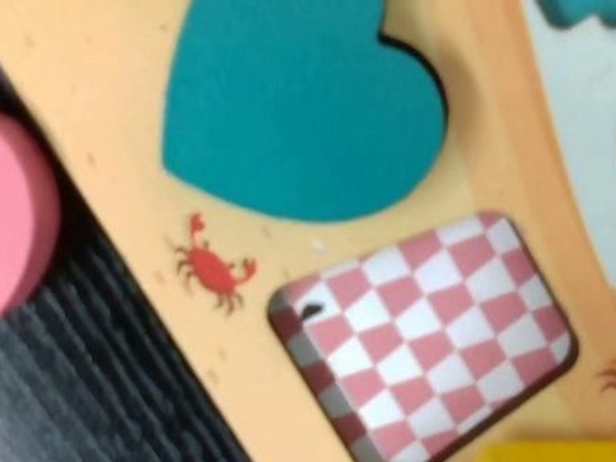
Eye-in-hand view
Judging from the image, how far is the red checkered hollow seen at (427, 345) from the board seen at (132, 238)? A rough figure will do. -> Close to 4 cm.
How far is the board from me, looking through this camera? A rough figure will do. -> 11 cm or so.
2 cm wide hole, the red checkered hollow pass or not
Write 1 for yes and 0 for no. -> 0
